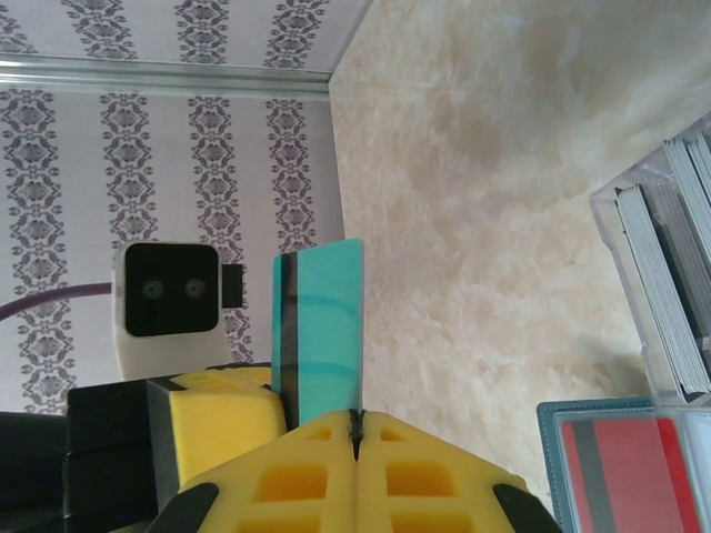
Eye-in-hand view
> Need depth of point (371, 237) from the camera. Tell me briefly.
24.7in.
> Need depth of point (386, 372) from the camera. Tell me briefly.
24.5in.
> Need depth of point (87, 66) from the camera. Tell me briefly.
26.9in.
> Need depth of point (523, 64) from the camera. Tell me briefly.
12.2in.
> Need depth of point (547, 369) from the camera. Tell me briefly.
12.5in.
